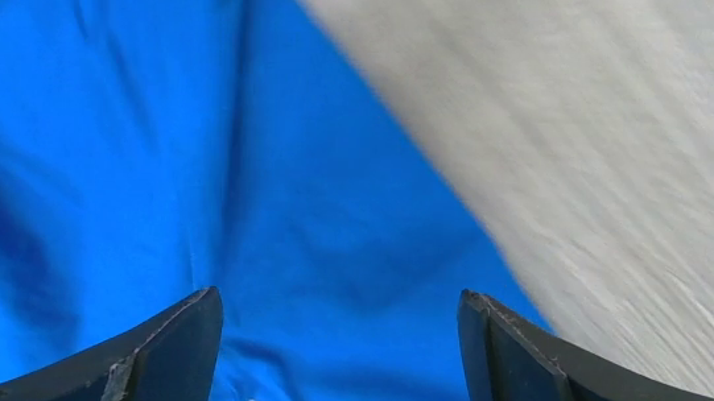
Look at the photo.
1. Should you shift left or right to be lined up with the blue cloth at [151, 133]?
left
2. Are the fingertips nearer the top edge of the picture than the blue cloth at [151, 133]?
no
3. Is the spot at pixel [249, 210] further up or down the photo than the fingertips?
up
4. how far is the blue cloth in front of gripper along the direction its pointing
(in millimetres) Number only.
68
